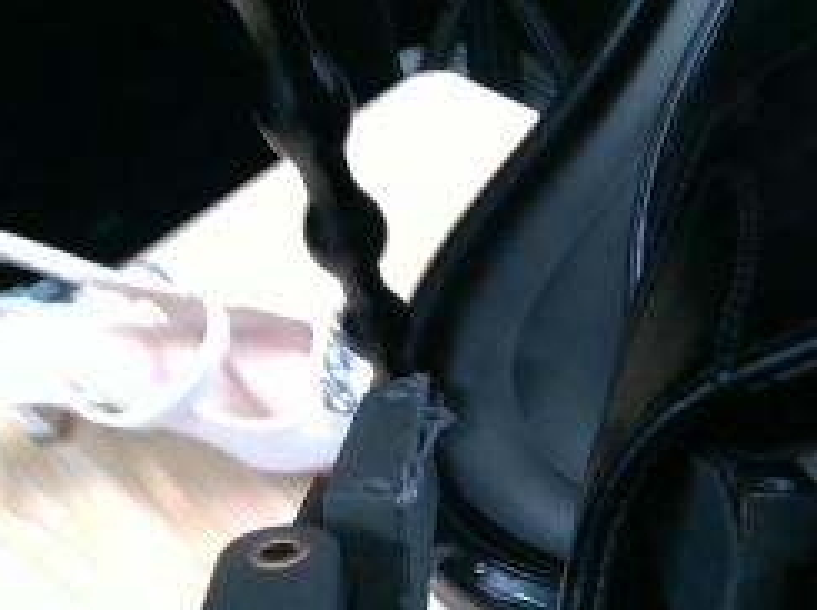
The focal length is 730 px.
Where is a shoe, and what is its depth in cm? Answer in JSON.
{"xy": [138, 355], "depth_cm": 29.8}
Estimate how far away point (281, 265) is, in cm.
38.8
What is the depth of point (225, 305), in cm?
30.6
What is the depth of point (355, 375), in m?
0.286
